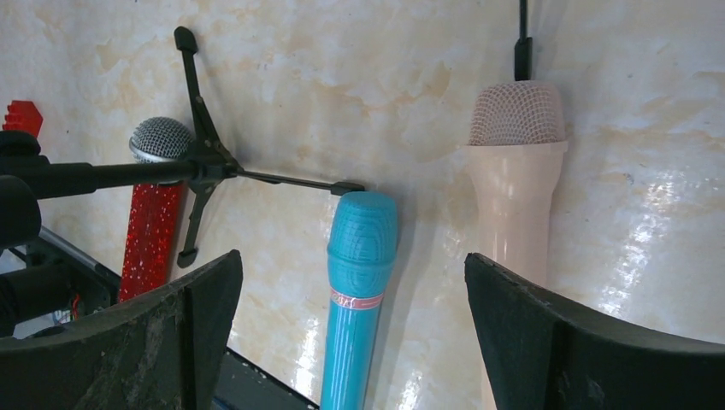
Operator: How far from the tips of my gripper is the teal microphone near (358, 256), in inches? Tell me briefly.
Robot: The distance separating the teal microphone near (358, 256) from the fingertips is 3.0 inches.
